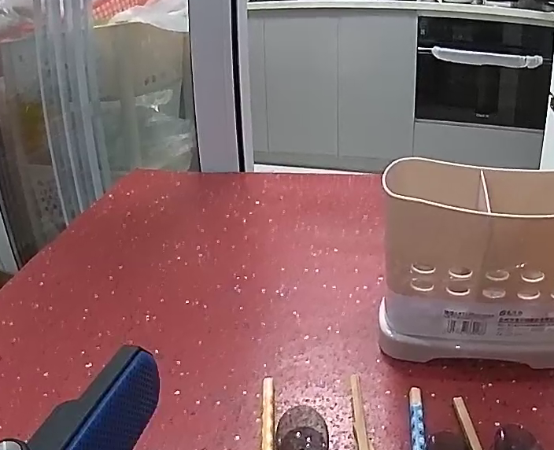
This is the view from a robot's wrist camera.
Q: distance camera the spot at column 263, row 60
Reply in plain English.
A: I'd estimate 7.3 feet.
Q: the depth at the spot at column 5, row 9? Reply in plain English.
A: Roughly 2.8 feet.
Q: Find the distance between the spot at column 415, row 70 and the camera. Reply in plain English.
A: Its depth is about 6.5 feet.
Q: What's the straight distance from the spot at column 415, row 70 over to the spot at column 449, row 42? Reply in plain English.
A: My estimate is 0.6 feet.
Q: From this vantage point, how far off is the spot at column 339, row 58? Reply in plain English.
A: Depth: 6.8 feet.
